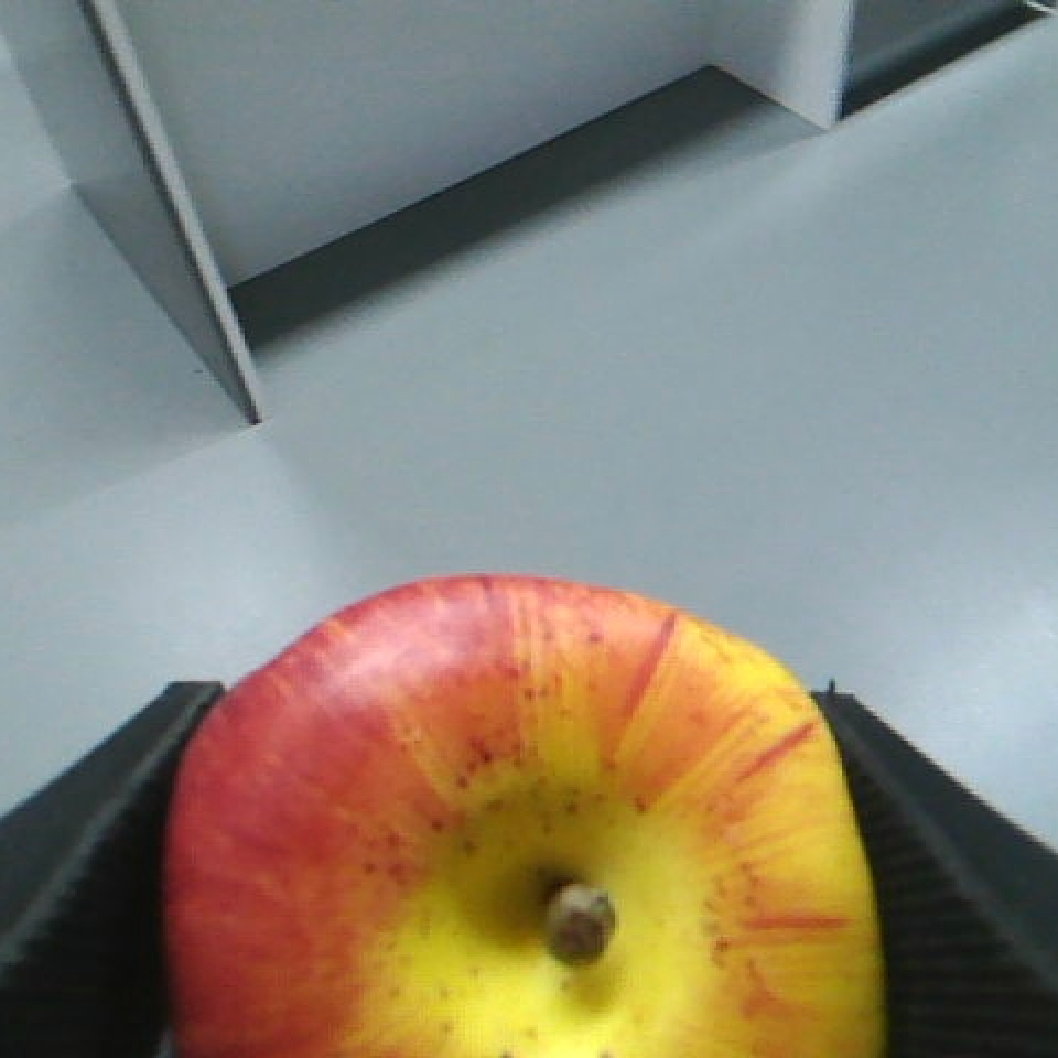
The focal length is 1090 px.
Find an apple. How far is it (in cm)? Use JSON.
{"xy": [516, 816], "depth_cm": 9.6}
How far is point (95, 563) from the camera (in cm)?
146.9
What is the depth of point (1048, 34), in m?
2.125
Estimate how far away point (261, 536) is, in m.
1.477
